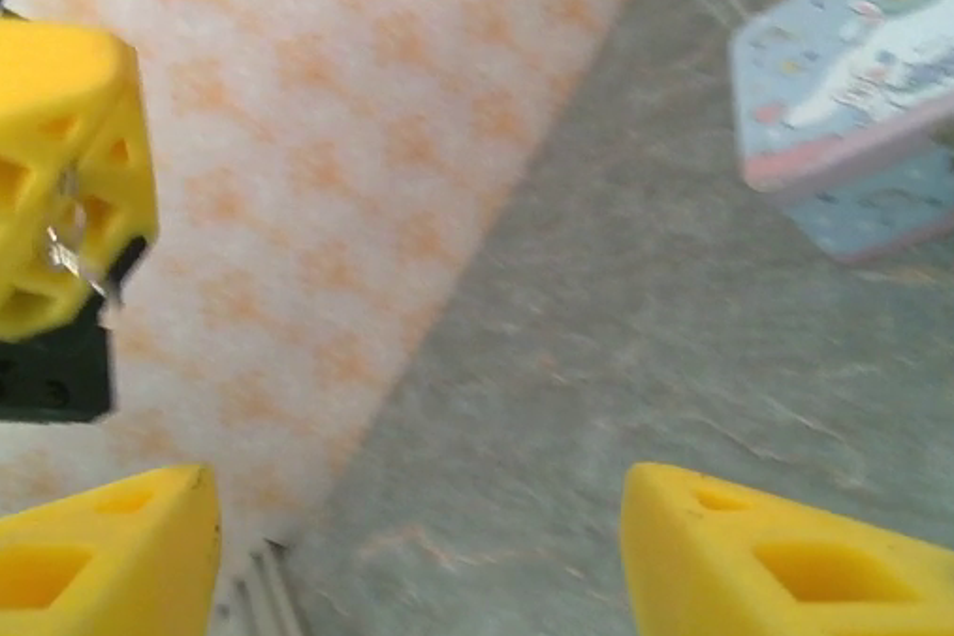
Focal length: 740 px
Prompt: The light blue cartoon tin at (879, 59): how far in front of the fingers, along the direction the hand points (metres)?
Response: 0.26

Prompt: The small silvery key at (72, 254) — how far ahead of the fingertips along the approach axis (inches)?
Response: 2

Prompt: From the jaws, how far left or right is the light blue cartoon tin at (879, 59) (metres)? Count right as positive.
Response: +0.21

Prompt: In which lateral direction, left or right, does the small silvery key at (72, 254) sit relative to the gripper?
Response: left

